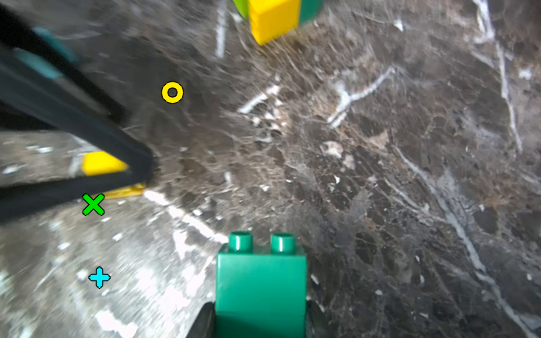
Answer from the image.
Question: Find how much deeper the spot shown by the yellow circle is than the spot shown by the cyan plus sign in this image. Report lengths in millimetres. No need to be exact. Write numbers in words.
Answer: Thirty-eight millimetres

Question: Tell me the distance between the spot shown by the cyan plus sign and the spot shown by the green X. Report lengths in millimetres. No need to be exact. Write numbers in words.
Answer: Fifty-one millimetres

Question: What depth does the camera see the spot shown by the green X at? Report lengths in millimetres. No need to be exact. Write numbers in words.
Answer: One hundred seventy-nine millimetres

